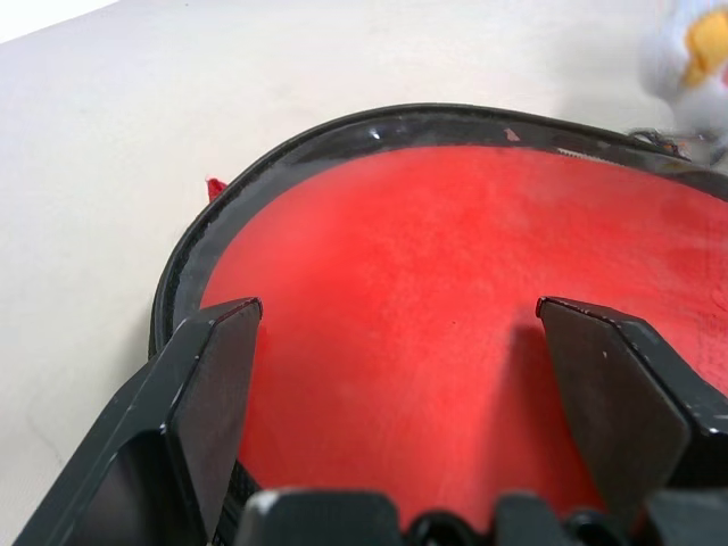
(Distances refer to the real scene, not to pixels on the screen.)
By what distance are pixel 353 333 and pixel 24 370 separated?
0.333 ft

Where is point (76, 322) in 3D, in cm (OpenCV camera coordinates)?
(-9.3, 1.5, 14.0)

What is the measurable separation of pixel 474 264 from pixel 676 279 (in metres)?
0.055

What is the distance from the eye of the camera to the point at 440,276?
12.4 centimetres

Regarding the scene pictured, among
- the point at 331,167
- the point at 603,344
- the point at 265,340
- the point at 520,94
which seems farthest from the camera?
the point at 520,94

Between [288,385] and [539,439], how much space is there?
0.055 metres

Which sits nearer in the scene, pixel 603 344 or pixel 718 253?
pixel 603 344

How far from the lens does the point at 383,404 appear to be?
0.098 meters

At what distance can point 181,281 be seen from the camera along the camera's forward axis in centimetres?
12.1

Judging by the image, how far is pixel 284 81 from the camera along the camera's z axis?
255 mm

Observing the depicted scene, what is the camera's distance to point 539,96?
22.6cm

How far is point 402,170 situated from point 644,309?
90 mm

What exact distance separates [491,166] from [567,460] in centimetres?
10.6

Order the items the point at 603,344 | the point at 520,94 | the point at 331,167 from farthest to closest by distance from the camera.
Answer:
1. the point at 520,94
2. the point at 331,167
3. the point at 603,344

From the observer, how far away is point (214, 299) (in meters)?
0.117

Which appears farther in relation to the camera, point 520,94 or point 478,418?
point 520,94

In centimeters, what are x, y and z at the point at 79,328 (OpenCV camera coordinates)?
(-9.1, 1.7, 13.9)

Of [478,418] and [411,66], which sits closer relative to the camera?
[478,418]

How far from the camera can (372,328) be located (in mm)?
113

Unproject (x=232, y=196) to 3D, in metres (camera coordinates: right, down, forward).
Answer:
(-0.045, -0.027, 0.150)

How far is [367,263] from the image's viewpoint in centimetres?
12.9

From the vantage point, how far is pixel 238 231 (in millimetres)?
137
